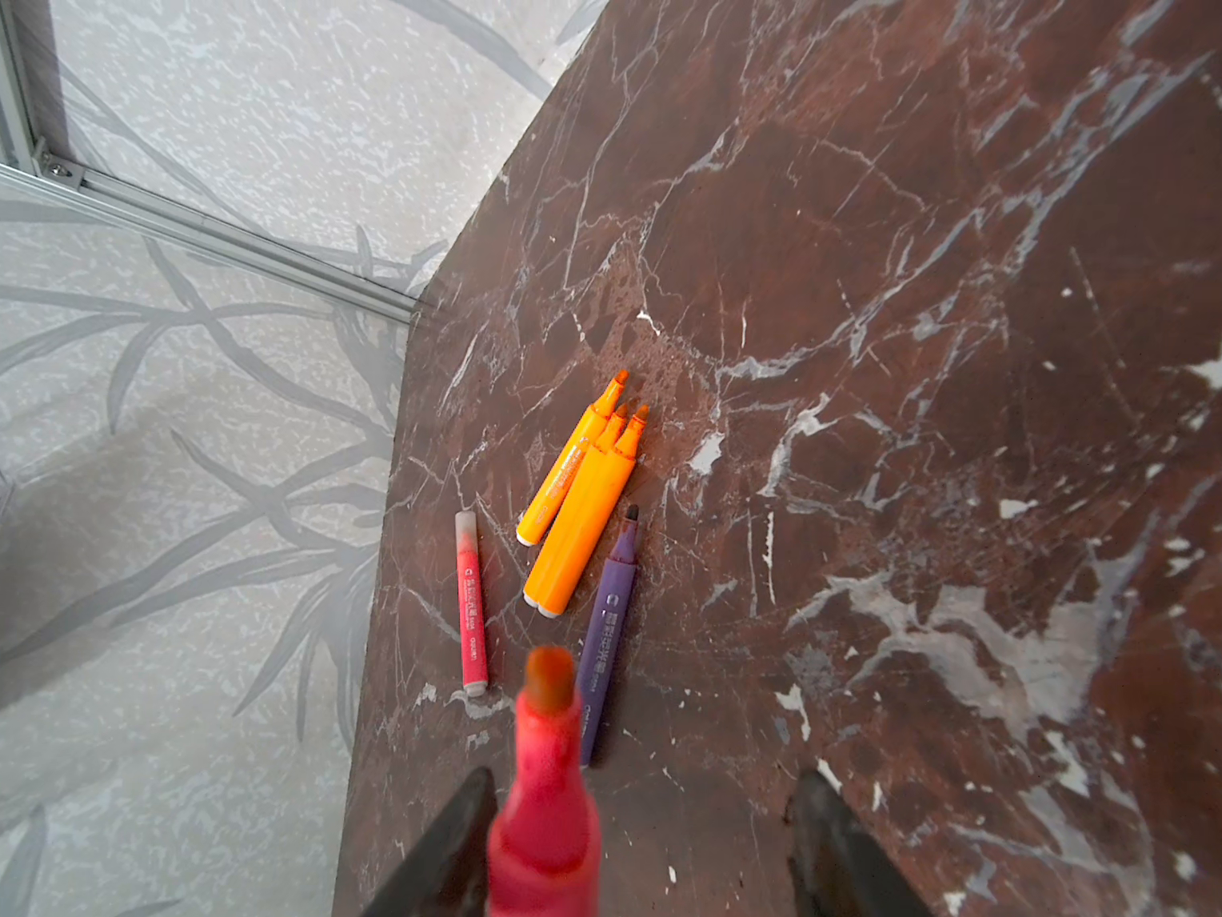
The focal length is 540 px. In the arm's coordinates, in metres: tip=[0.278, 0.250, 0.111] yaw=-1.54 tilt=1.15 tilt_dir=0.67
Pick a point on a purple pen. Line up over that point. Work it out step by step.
Purple pen: at (605, 625)
Going straight down, the gripper lands at: (915, 754)
Offset right in the image ~ -0.133 m
Offset up in the image ~ 0.044 m
Image right, in the arm's axes = (cos(yaw), sin(yaw)) = (cos(-1.54), sin(-1.54)) = (0.031, -1.000)
Image up, in the arm's axes = (-sin(yaw), cos(yaw)) = (1.000, 0.031)
Move = offset right * image right + offset up * image up = -0.133 * (0.031, -1.000) + 0.044 * (1.000, 0.031) = (0.040, 0.134) m
Target = tip + move = (0.278, 0.250) + (0.040, 0.134) = (0.318, 0.384) m
Length of the move = sqrt(0.040**2 + 0.134**2) = 0.140 m
Already lined up (within 0.02 m)? 0.140 >= 0.02, so no
